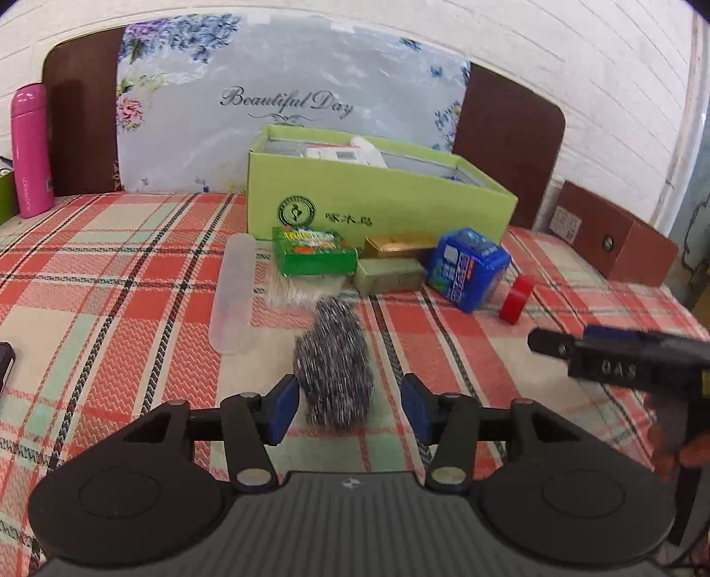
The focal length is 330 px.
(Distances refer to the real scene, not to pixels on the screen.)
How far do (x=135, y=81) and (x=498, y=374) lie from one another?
520 millimetres

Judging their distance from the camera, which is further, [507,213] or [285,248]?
[507,213]

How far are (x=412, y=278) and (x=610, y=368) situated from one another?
0.176 meters

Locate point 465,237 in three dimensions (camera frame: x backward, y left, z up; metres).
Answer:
(-0.278, -0.102, 0.056)

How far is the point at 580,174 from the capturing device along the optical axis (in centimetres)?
50.1

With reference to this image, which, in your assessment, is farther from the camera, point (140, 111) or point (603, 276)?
point (603, 276)

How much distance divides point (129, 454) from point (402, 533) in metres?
0.062

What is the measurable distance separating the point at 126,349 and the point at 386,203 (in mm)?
249

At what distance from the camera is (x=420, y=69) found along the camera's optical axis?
0.353 metres

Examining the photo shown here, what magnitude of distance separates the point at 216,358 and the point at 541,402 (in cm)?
22.7

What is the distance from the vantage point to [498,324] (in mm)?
275

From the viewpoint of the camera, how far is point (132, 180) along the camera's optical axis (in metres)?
0.374

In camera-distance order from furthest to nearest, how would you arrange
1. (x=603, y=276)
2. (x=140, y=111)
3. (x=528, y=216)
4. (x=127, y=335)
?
(x=528, y=216)
(x=603, y=276)
(x=140, y=111)
(x=127, y=335)

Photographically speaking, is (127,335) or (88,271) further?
(88,271)

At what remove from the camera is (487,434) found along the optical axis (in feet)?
0.292

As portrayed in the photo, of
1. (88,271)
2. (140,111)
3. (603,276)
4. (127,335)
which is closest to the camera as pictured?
(127,335)

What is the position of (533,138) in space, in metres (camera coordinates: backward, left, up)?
(-0.429, -0.297, 0.262)

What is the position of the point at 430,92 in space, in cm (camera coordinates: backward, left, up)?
(-37.5, -10.9, 28.1)

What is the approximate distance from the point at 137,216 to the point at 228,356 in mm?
241

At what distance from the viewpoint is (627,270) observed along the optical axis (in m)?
0.418

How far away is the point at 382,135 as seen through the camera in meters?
0.404

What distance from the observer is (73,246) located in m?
0.243

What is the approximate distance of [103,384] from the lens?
151 millimetres
